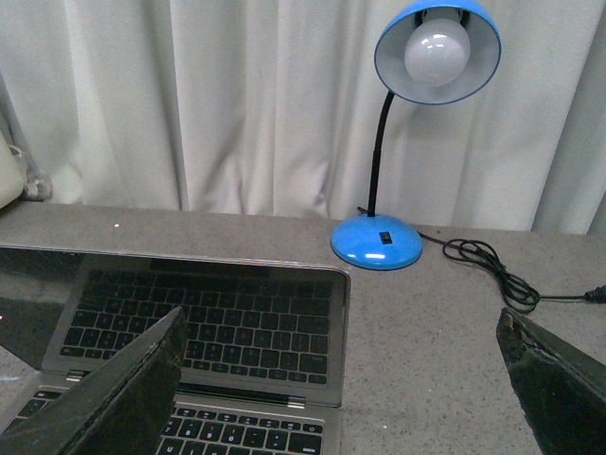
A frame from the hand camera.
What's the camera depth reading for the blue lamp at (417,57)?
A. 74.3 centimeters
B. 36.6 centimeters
B
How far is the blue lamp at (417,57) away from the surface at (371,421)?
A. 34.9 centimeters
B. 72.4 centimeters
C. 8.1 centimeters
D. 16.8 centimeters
A
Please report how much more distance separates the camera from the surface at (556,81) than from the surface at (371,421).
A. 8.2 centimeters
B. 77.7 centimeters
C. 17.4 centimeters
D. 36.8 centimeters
C
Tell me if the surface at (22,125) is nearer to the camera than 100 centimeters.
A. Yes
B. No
A
